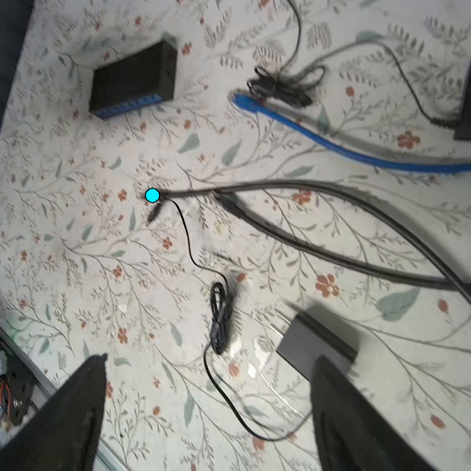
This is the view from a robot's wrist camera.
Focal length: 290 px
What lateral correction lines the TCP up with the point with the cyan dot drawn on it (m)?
It comes to 0.06 m left.
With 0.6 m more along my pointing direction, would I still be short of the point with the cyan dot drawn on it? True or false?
False.
